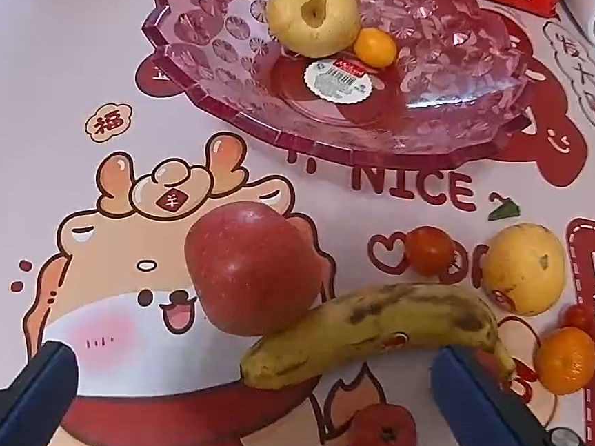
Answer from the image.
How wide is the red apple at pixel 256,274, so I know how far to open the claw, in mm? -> roughly 56 millimetres
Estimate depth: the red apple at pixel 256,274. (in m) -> roughly 0.176 metres
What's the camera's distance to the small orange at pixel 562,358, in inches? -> roughly 7.2 inches
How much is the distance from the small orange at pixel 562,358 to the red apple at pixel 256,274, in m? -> roughly 0.183 metres
